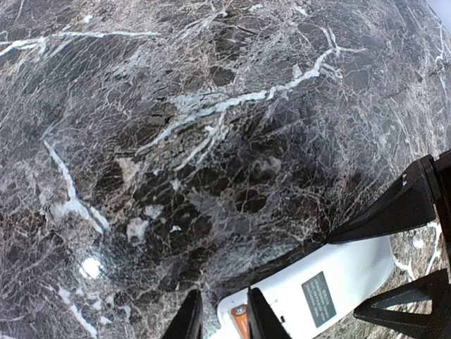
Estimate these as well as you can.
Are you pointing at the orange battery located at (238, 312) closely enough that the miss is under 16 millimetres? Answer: No
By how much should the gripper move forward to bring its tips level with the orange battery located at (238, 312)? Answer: That'd be 1.1 centimetres.
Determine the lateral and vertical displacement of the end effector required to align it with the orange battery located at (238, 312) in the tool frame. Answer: Move 0.8 centimetres right and 2.9 centimetres down.
